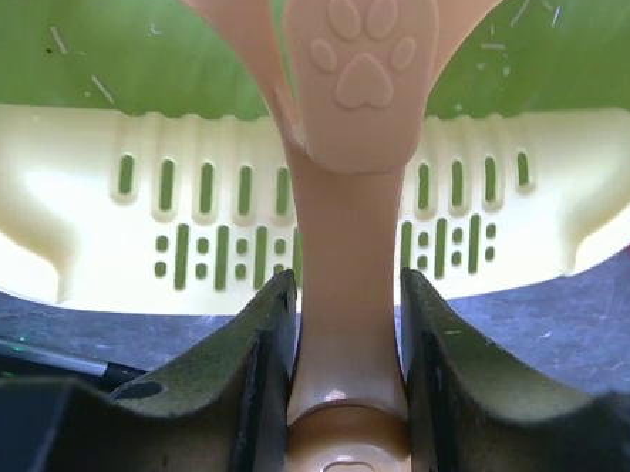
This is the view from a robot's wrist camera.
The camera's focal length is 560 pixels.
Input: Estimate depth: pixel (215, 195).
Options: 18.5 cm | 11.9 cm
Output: 18.5 cm
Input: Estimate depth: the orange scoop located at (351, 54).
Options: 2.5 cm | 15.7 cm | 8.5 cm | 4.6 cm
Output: 8.5 cm
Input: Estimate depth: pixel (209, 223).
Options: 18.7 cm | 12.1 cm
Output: 18.7 cm
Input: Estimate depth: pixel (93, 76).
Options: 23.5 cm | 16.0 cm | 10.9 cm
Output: 23.5 cm
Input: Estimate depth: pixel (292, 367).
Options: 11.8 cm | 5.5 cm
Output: 11.8 cm
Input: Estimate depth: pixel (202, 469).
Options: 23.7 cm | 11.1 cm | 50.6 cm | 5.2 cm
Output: 5.2 cm
